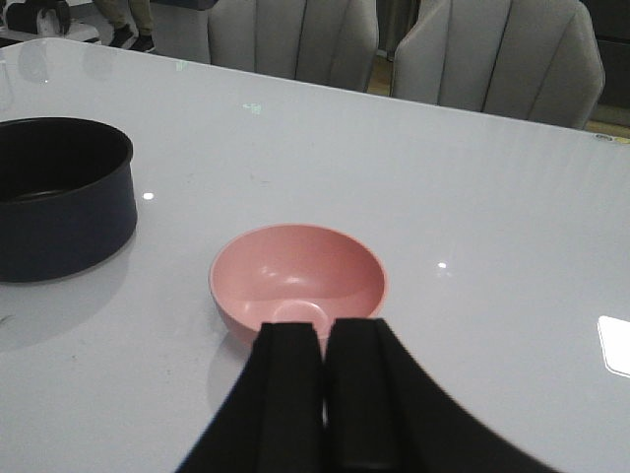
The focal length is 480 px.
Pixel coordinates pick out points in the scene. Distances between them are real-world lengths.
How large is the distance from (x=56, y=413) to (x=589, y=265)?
0.49 meters

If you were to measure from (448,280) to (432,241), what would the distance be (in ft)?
0.20

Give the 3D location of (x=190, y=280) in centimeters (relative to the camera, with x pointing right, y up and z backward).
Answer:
(-10.9, -5.0, -43.6)

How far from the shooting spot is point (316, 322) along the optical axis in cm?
39.0

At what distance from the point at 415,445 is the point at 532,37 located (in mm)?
1286

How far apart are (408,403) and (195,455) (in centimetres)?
3.6

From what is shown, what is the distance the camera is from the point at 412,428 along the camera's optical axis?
0.08 meters

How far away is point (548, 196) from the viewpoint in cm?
61.6

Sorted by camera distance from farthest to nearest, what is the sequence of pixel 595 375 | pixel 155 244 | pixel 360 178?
pixel 360 178, pixel 155 244, pixel 595 375

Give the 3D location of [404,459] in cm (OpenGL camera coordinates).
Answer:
(1.5, -3.8, -7.9)

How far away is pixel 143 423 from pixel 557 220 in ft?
1.60

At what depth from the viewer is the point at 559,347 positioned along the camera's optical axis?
402mm

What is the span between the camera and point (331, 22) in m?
1.31

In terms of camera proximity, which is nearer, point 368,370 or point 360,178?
point 368,370

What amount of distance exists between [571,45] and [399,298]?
0.95 meters

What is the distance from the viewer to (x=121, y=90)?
2.692ft

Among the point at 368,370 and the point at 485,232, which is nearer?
the point at 368,370

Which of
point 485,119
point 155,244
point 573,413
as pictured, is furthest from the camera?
point 485,119

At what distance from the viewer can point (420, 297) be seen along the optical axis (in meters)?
0.44

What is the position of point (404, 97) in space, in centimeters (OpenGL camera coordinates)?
(22.9, 31.8, -121.1)

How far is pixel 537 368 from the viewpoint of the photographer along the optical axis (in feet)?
1.25

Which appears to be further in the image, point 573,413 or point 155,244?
point 155,244

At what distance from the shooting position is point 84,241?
41.6 centimetres
